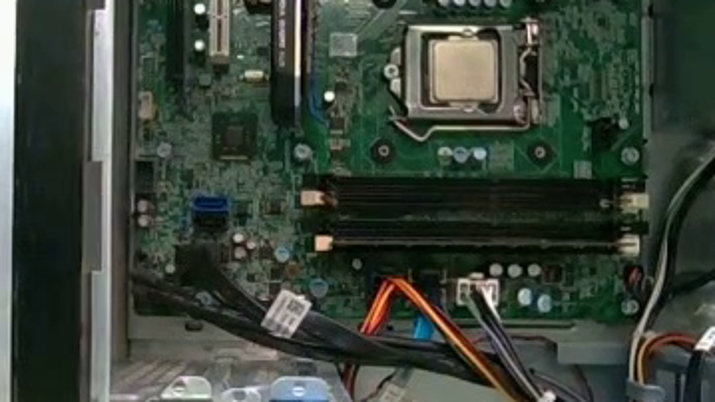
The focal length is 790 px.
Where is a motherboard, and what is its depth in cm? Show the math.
Pixel: (391, 50)
Edge pixels: (136, 65), (641, 72)
Apparent size = √((641 − 136)² + (72 − 65)²) = 505 px
Physical size ≈ 24.3 cm
Distance from the camera = focal length × physical size ÷ apparent size = 790 × 24.3 ÷ 505 = 38.0 cm
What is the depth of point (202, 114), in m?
0.376
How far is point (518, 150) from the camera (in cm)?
37.5
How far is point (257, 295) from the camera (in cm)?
37.3
